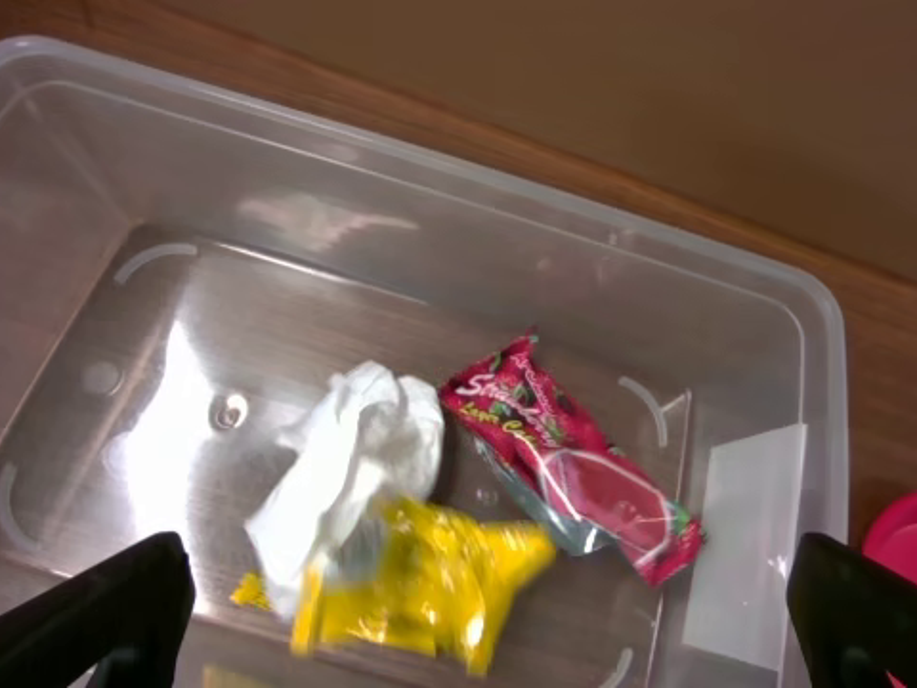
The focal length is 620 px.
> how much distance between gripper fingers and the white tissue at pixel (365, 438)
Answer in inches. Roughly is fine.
6 inches.
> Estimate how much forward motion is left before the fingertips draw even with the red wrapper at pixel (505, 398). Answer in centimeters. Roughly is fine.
15 centimeters.
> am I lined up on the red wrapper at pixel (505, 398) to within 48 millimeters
No.
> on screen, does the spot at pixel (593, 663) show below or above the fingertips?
Below.
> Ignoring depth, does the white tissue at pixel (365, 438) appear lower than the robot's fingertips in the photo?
No.
